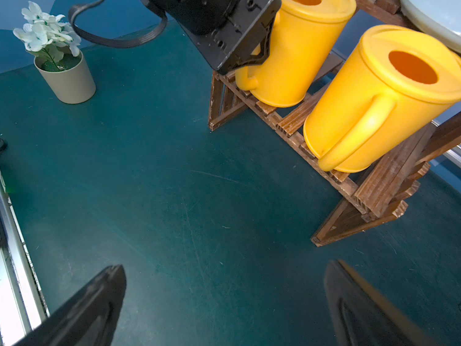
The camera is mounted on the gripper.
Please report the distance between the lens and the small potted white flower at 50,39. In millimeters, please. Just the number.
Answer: 340
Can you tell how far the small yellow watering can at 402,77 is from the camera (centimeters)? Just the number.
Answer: 17
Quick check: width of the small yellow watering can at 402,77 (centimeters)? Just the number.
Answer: 9
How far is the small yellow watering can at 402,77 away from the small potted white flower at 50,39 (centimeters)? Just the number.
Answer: 48
